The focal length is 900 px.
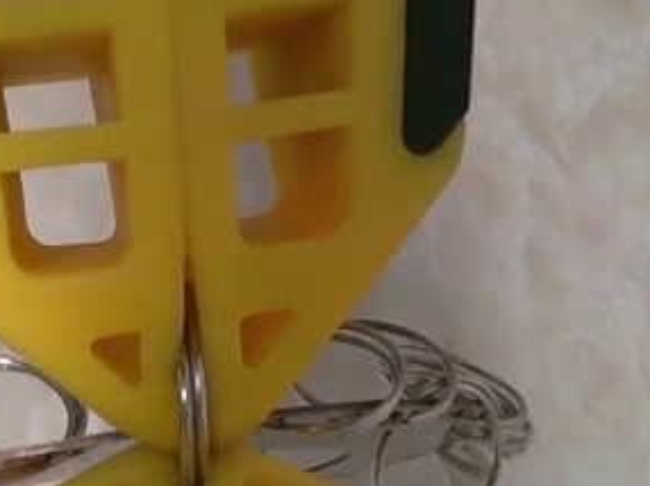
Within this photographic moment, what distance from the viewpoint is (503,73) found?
50.8 centimetres

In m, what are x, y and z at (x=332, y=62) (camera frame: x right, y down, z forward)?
(0.001, -0.015, 0.076)

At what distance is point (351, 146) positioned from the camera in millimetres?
77

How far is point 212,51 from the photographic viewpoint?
6.9cm

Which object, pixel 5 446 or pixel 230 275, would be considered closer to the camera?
pixel 230 275

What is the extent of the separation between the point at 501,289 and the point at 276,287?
0.39 metres

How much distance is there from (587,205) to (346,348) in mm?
174

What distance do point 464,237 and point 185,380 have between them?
1.258 feet

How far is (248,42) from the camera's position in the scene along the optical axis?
0.267 feet

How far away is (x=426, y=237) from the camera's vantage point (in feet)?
1.47

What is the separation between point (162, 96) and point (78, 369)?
0.085 feet

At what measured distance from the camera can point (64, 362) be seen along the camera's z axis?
7.7 cm

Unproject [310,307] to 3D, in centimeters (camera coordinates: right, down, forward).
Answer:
(-0.2, 0.6, 8.2)

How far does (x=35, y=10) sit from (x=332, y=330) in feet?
0.13

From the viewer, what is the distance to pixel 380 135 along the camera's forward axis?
7.7cm

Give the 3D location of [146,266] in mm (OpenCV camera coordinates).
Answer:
(-15, 2, 75)

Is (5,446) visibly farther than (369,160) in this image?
Yes

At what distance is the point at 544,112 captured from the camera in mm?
512

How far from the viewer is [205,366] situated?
82 mm
